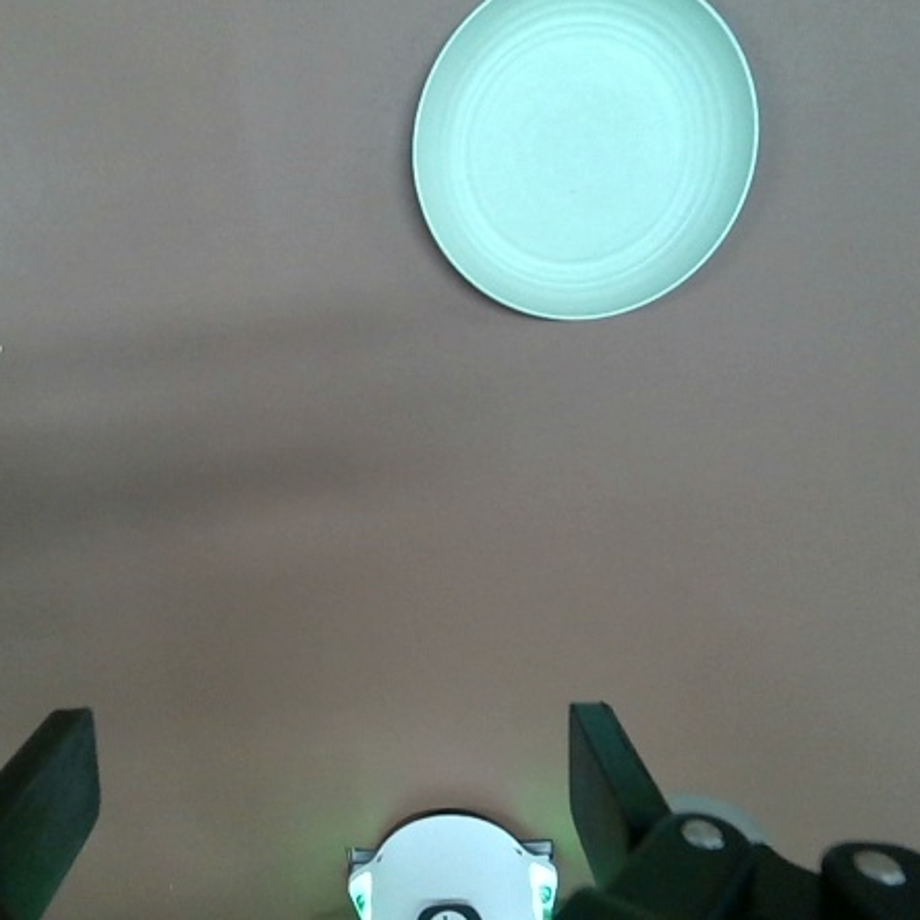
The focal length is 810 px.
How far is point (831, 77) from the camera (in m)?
0.52
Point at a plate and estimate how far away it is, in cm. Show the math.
Location: (585, 127)
Edge pixels: (413, 139), (757, 139)
Size in pixels = 757 − 413 = 344 px
Actual size ≈ 22.7 cm
Distance from the camera = focal length × actual size / size in pixels = 810 × 22.7 / 344 = 53.5 cm
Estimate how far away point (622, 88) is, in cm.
53.0
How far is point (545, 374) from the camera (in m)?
0.59
